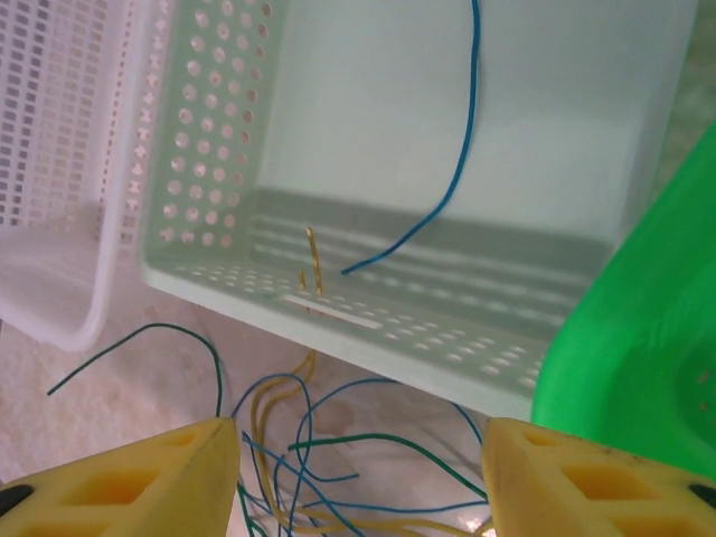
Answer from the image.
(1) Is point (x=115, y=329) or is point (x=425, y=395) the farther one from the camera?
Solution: point (x=115, y=329)
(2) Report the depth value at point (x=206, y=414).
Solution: ~0.350 m
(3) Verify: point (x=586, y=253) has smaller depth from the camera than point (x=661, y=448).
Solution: no
